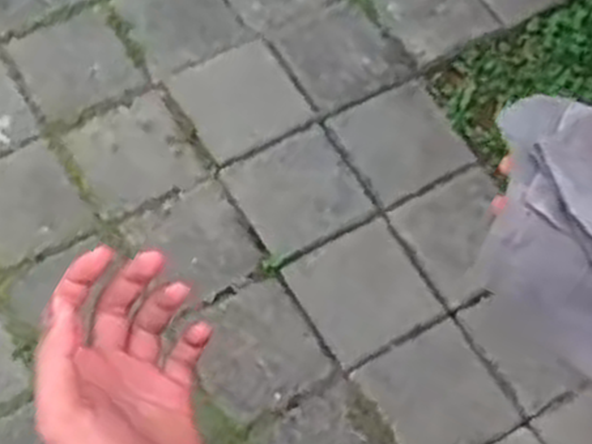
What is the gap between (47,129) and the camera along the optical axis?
5.888 feet

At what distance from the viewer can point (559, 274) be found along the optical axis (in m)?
0.608

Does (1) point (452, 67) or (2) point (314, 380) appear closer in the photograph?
(2) point (314, 380)

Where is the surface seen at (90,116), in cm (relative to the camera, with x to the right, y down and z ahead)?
(-37.9, -19.4, 181.8)

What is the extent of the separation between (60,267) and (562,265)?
1183mm

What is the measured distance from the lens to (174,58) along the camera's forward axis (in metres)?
1.868

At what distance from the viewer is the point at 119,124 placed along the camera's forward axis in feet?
5.915

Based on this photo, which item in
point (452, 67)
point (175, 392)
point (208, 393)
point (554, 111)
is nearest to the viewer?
point (175, 392)

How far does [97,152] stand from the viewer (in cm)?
178.9

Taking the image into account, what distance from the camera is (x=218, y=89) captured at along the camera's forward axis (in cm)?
181.6

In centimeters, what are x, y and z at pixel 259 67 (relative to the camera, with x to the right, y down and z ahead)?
(-6.9, -28.7, 184.0)

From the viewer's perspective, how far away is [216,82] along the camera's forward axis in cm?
182.1

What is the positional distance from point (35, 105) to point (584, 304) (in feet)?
4.527

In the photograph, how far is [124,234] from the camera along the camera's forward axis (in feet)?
5.592

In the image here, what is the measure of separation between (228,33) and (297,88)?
18.1 centimetres

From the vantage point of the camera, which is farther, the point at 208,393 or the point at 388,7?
the point at 388,7

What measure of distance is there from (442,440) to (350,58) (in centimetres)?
78.3

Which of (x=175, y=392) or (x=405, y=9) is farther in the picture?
(x=405, y=9)

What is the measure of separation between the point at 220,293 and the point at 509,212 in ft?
3.593

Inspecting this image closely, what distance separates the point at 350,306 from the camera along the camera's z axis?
1.669 meters

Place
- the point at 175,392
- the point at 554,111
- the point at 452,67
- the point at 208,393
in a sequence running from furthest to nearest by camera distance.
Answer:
the point at 452,67 → the point at 208,393 → the point at 554,111 → the point at 175,392

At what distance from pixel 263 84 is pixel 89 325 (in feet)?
4.467

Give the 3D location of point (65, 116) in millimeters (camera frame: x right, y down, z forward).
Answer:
(-431, -197, 1843)
